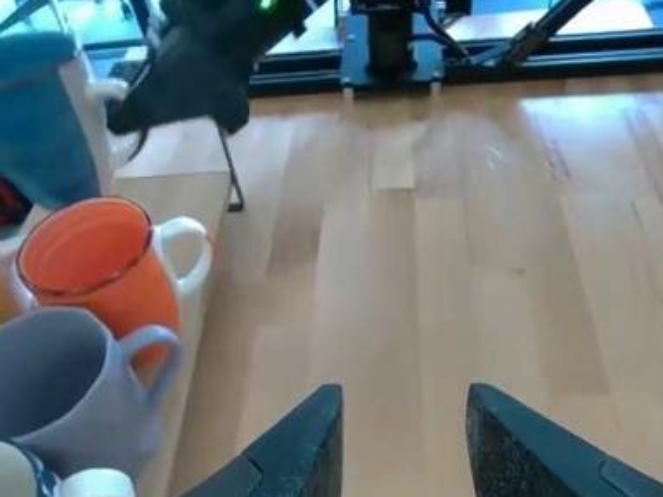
Question: Considering the blue mug at (28, 96) and the handle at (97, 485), which is closer to the gripper's fingertip position?
Answer: the handle

Question: the spot where the handle at (97, 485) is: what camera-relative move (left/right, up/down, forward/back) gets the lavender mug at (47, 393) there? A rough figure will do.
Answer: right by 7 cm, down by 3 cm and back by 8 cm

